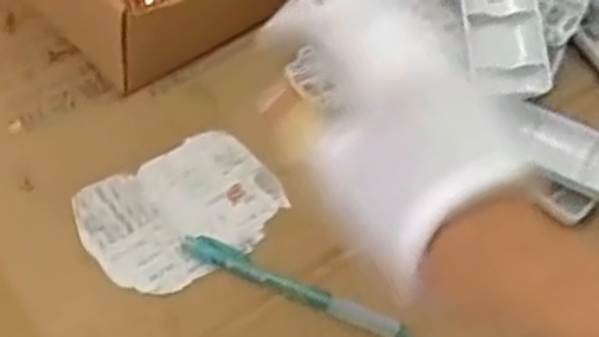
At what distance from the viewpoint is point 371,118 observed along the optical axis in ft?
1.27

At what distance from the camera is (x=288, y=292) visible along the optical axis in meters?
0.51

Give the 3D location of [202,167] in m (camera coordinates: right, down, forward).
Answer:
(-0.057, 0.000, 0.556)

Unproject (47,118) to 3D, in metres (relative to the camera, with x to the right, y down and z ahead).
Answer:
(-0.154, -0.030, 0.565)

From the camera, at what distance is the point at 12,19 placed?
2.010 ft

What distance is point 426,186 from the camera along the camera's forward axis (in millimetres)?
376

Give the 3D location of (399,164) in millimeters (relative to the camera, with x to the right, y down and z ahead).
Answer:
(38, -2, 381)

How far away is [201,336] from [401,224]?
16.3 cm

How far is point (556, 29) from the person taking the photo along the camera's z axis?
0.60 meters

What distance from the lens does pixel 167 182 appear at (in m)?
0.55

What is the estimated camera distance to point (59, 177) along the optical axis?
537 mm

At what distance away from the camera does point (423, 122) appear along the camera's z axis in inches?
15.12

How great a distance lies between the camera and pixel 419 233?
0.37 meters
